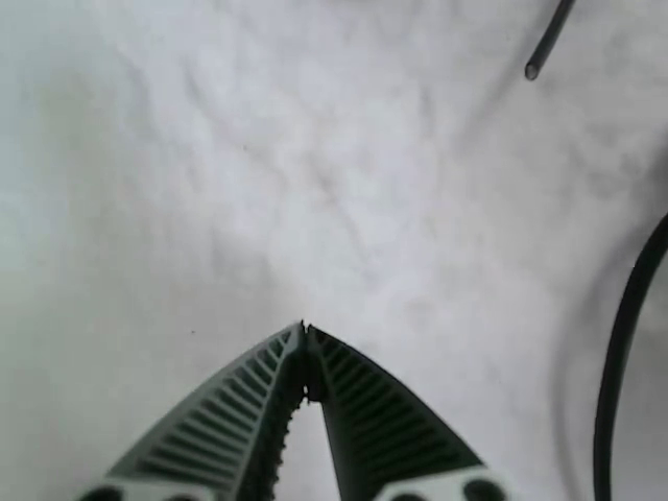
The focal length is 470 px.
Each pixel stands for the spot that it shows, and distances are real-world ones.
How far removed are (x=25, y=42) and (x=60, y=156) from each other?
4.3 cm

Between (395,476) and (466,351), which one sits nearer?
(395,476)

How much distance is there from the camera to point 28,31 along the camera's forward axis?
0.166 m

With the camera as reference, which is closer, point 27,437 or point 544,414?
point 544,414

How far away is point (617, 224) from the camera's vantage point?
13.6cm

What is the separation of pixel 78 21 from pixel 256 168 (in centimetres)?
8.1

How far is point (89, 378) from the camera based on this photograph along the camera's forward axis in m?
0.168

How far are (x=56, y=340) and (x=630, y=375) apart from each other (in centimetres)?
18.9

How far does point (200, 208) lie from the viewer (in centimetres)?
15.8

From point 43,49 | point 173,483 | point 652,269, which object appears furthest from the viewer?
point 43,49

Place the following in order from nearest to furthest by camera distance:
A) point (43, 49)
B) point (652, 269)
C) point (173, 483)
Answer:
point (173, 483)
point (652, 269)
point (43, 49)

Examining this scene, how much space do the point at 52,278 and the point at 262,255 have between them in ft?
0.257

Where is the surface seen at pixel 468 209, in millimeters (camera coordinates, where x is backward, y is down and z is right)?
(-143, -13, 41)

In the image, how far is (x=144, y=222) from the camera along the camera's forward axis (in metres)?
0.162

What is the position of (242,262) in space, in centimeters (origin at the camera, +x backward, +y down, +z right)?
(-15.6, 0.4, -3.1)

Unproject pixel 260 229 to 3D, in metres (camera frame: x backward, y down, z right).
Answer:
(-0.155, -0.007, -0.024)

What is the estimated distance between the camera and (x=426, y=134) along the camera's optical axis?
14.4 cm

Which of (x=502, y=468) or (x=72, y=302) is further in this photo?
(x=72, y=302)

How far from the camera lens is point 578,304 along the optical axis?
0.139 meters

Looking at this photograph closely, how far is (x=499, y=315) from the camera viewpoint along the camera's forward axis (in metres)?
0.143

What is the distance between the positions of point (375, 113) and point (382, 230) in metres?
0.036

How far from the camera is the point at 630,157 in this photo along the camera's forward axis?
0.442ft
